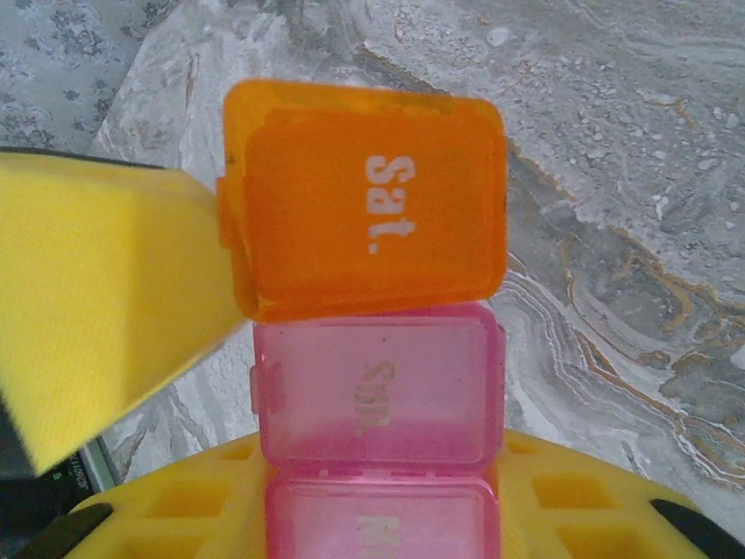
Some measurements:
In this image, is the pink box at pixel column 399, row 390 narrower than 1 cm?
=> No.
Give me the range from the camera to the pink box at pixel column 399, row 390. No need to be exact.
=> 7 cm.
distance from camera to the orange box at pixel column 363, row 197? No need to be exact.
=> 7 cm.
